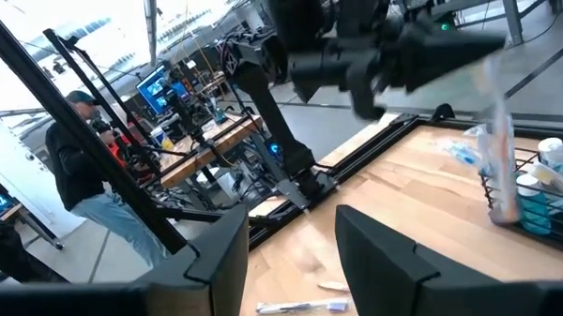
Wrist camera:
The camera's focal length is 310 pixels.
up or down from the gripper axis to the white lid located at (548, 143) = down
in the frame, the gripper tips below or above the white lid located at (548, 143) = below
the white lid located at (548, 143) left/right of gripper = right
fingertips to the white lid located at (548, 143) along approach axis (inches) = 10.4
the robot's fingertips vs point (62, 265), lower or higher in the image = higher
